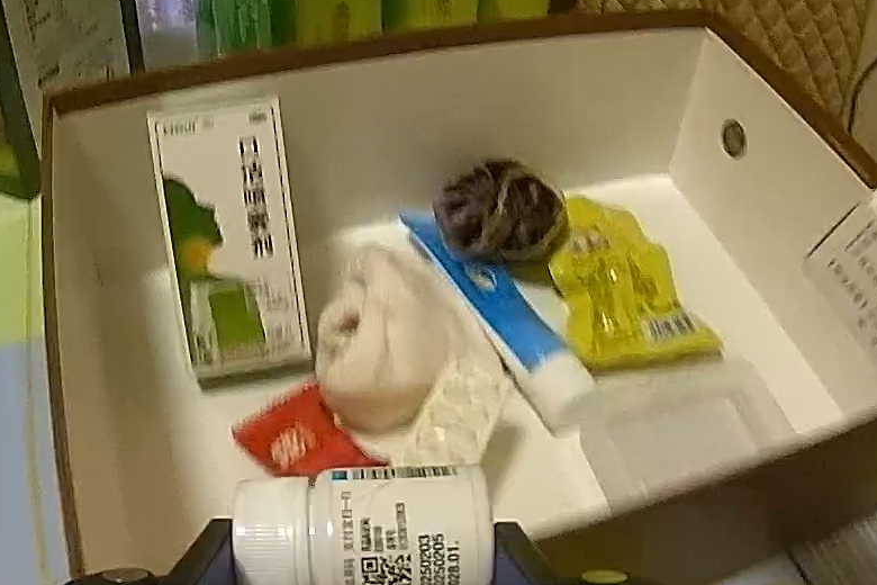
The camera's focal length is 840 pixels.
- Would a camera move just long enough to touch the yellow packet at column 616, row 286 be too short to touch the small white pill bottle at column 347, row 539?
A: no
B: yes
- A
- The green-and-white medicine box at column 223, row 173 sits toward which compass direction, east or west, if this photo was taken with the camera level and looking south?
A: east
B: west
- A
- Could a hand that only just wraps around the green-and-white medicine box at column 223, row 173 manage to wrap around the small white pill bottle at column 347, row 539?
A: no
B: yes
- B
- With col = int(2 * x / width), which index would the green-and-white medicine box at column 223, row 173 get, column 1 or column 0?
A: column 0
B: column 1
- A
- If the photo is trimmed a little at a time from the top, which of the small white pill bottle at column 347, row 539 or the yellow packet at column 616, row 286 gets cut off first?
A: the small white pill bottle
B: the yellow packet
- B
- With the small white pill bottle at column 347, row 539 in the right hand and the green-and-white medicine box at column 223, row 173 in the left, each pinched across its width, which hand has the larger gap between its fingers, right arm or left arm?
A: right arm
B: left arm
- B
